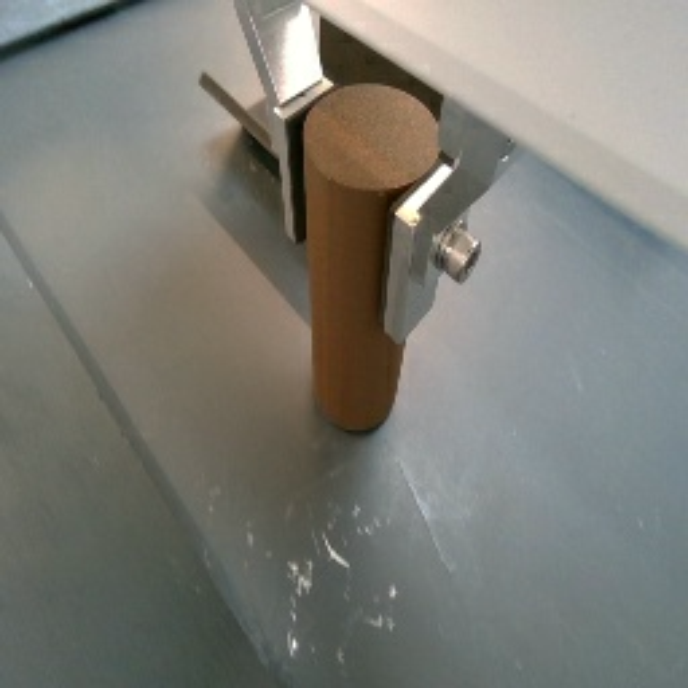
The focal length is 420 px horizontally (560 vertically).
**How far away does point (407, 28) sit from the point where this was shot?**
From where the picture was taken, point (407, 28) is about 0.079 metres away.

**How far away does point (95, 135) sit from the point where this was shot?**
From where the picture was taken, point (95, 135) is about 0.269 metres away.

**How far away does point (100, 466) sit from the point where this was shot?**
From where the picture was taken, point (100, 466) is about 0.155 metres away.

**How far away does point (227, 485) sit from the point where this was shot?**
From where the picture was taken, point (227, 485) is about 0.179 metres away.

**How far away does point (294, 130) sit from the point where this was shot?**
From where the picture was taken, point (294, 130) is about 0.131 metres away.

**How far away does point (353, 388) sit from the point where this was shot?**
From where the picture was taken, point (353, 388) is about 0.171 metres away.

